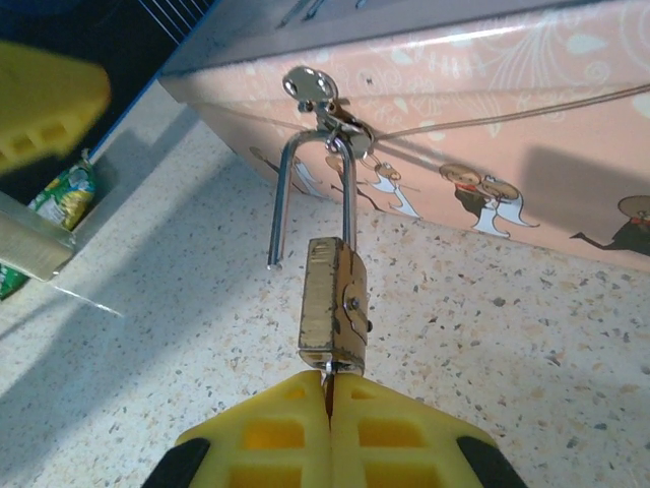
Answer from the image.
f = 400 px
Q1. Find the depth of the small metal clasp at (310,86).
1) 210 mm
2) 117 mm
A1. 2) 117 mm

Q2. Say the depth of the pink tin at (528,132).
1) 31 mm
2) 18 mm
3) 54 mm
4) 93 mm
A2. 4) 93 mm

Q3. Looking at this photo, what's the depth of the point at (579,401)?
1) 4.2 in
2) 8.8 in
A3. 1) 4.2 in

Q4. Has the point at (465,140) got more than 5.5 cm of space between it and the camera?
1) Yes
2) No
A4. 1) Yes

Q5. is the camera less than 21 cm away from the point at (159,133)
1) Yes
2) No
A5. 2) No

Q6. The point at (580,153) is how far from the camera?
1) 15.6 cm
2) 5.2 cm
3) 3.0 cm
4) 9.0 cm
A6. 4) 9.0 cm

